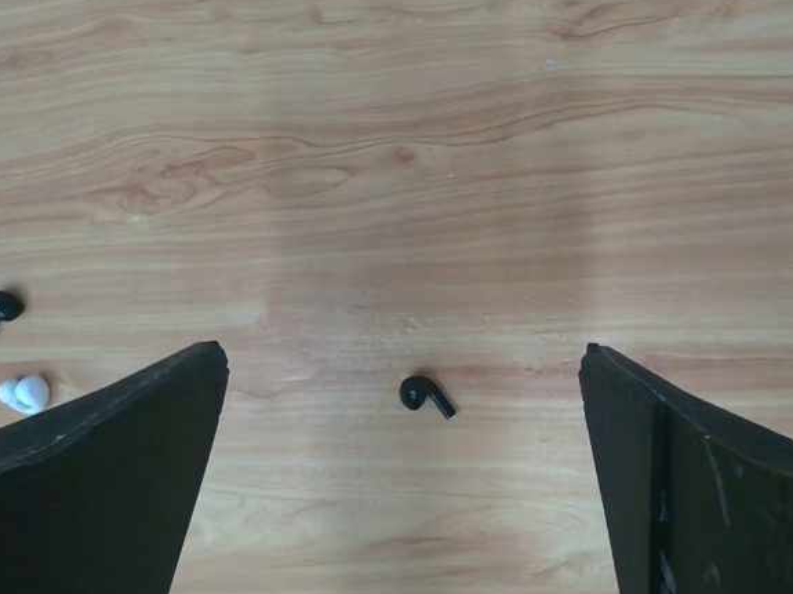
the black earbud located at (418, 387) forward offset from fingertips along the tool axis - 0.072 metres
the black earbud located at (418, 387) lateral displacement relative to the gripper - right by 0.006 metres
